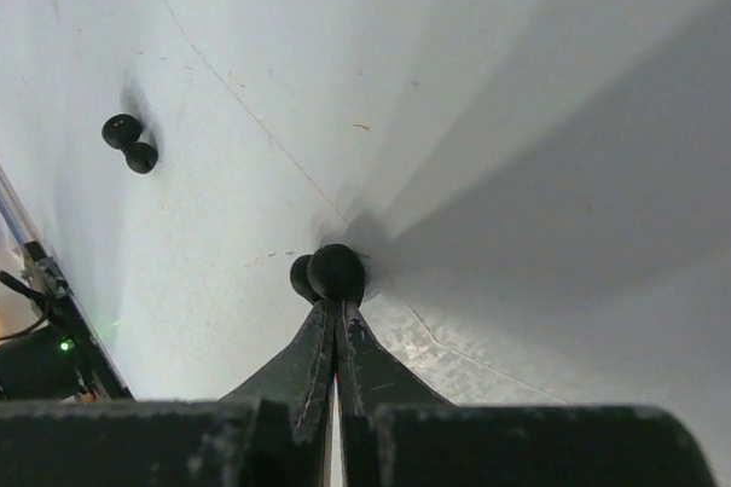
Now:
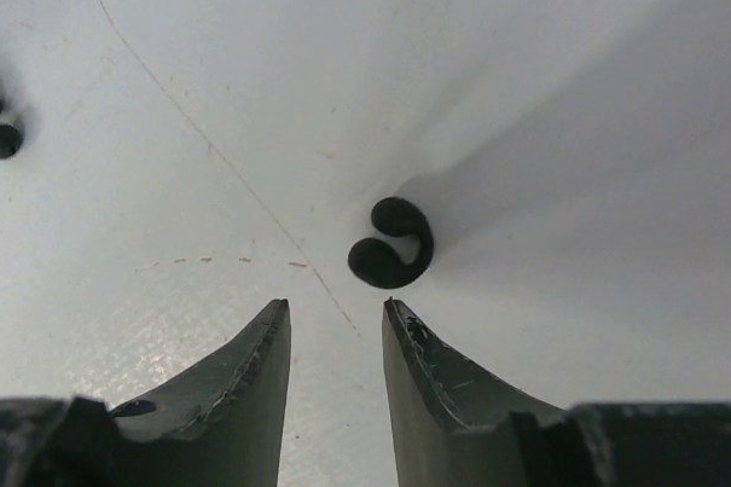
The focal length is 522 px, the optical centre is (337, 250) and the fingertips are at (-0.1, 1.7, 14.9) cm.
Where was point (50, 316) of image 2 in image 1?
[204, 305]
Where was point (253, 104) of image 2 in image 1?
[290, 82]
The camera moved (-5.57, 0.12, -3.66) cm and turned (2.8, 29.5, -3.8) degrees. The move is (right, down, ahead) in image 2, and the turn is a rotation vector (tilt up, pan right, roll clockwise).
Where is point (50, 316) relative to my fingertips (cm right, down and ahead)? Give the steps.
In image 1: (204, 305)
Lens distortion: small
Without the rotation = (204, 305) rotated by (-2.8, -29.5, 3.8) degrees = (-173, 332)
Shift in x = -173 - 50 = -223 px
Pixels from centre = -173 - 337 = -510 px
Depth = (focal length * move right - pixels from centre * move ahead) / shift = (522 * (-5.57) - (-510) * (-3.66)) / (-223) = (-2907.54 - 1866.6) / (-223) = -4774.14 / (-223) = 21.4 cm
Right of the camera = (x - centre x) * depth / focal length = (50 - 337) * 21.4 / 522 = -11.8 cm
Down from the camera = (y - centre y) * depth / focal length = (316 - 250) * 21.4 / 522 = 2.7 cm
Offset = (right, down, depth) - fingertips = (-11.8, 2.7, 21.4) - (-0.1, 1.7, 14.9) = (-11.7, 1.0, 6.5) cm
Between the fingers? no
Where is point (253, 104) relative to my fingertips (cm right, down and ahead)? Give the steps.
In image 1: (290, 82)
Lens distortion: small
Without the rotation = (290, 82) rotated by (-2.8, -29.5, 3.8) degrees = (-6, 66)
Shift in x = -6 - 253 = -259 px
Pixels from centre = -6 - 337 = -343 px
Depth = (focal length * move right - pixels from centre * move ahead) / shift = (522 * (-5.57) - (-343) * (-3.66)) / (-259) = (-2907.54 - 1255.38) / (-259) = -4162.92 / (-259) = 16.1 cm
Right of the camera = (x - centre x) * depth / focal length = (253 - 337) * 16.1 / 522 = -2.6 cm
Down from the camera = (y - centre y) * depth / focal length = (104 - 250) * 16.1 / 522 = -4.5 cm
Offset = (right, down, depth) - fingertips = (-2.6, -4.5, 16.1) - (-0.1, 1.7, 14.9) = (-2.5, -6.2, 1.2) cm
Between the fingers? no
